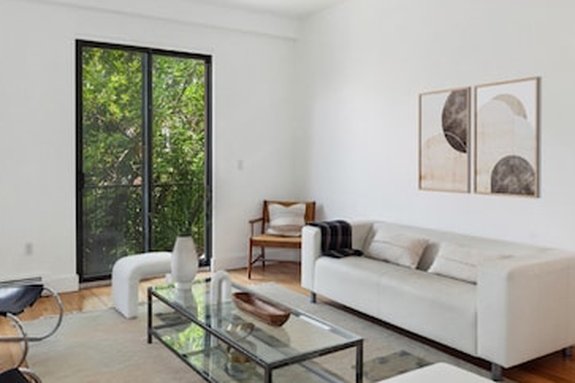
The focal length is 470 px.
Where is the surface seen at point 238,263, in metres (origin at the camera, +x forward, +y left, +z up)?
(5.42, 0.59, -0.82)

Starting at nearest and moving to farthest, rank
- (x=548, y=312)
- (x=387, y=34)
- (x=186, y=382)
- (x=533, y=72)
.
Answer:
(x=186, y=382) < (x=548, y=312) < (x=533, y=72) < (x=387, y=34)

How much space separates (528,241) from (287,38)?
3.34m

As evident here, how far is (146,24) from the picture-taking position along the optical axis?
455cm

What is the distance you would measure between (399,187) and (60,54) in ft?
11.2

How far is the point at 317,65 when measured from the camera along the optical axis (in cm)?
546

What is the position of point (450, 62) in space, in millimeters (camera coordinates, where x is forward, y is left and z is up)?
(4178, -1319, 1085)

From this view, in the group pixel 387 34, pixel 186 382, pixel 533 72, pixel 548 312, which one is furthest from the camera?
pixel 387 34

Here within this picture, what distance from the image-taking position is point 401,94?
15.1ft

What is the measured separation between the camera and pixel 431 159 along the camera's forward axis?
171 inches

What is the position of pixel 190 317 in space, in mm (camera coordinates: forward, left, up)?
(2684, 565, -721)

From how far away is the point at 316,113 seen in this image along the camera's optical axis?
5527mm

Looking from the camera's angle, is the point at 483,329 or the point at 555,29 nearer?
the point at 483,329

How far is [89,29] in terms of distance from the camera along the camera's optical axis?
13.8 ft

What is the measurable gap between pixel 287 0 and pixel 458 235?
2.85 metres

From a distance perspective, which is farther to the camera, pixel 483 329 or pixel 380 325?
pixel 380 325

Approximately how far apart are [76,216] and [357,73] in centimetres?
317

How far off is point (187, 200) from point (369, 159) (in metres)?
1.95

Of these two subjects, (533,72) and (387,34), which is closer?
(533,72)

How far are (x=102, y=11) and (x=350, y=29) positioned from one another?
2551 millimetres

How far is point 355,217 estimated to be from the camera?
5.11 metres

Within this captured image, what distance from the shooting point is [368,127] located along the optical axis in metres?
4.94

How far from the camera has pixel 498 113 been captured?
3887 mm
